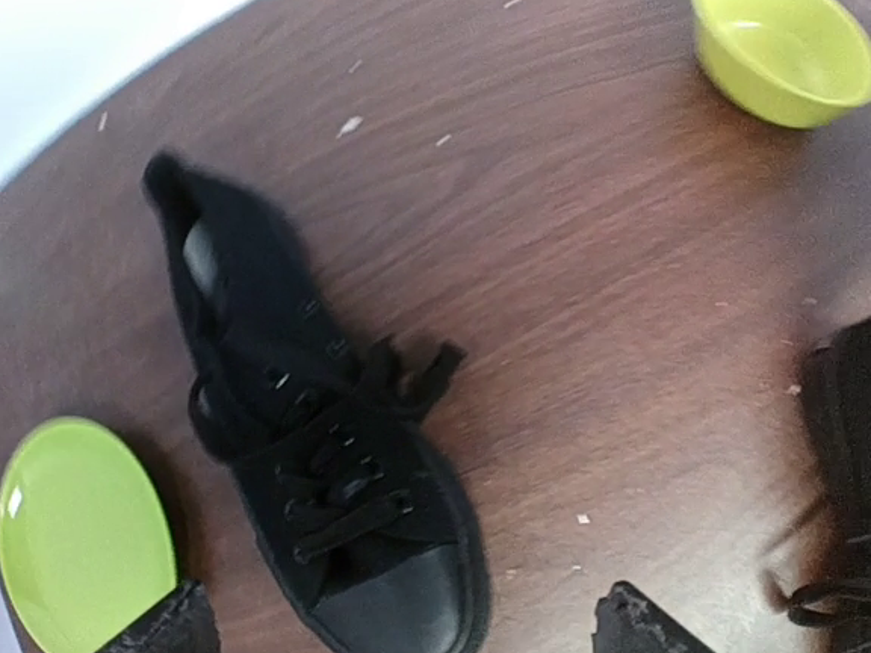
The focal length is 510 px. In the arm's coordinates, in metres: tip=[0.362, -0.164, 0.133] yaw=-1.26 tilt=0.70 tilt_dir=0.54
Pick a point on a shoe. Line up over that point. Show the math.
Shoe: at (368, 537)
Spot straight below the gripper: (448, 559)
Error right in the image ≈ -0.028 m
Error up in the image ≈ 0.008 m
Image right, in the arm's axes = (cos(yaw), sin(yaw)) = (cos(-1.26), sin(-1.26)) = (0.306, -0.952)
Image up, in the arm's axes = (-sin(yaw), cos(yaw)) = (0.952, 0.306)
Move = error right · image right + error up · image up = -0.028 · (0.306, -0.952) + 0.008 · (0.952, 0.306) = (-0.001, 0.029) m
New position = tip + move = (0.362, -0.164) + (-0.001, 0.029) = (0.361, -0.135) m
Length of the move = √((-0.001)² + 0.029²) = 0.029 m
Lined up to begin with (within 0.02 m)? 0.029 ≥ 0.02, so no
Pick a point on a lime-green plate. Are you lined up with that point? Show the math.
Lime-green plate: at (86, 557)
Spot straight below the gripper: (448, 559)
Error right in the image ≈ -0.208 m
Error up in the image ≈ -0.026 m
Image right, in the arm's axes = (cos(yaw), sin(yaw)) = (cos(-1.26), sin(-1.26)) = (0.306, -0.952)
Image up, in the arm's axes = (-sin(yaw), cos(yaw)) = (0.952, 0.306)
Move = error right · image right + error up · image up = -0.208 · (0.306, -0.952) + (-0.026) · (0.952, 0.306) = (-0.088, 0.190) m
New position = tip + move = (0.362, -0.164) + (-0.088, 0.190) = (0.274, 0.026) m
Length of the move = √((-0.088)² + 0.190²) = 0.209 m
Lined up (within 0.02 m)? 0.209 ≥ 0.02, so no
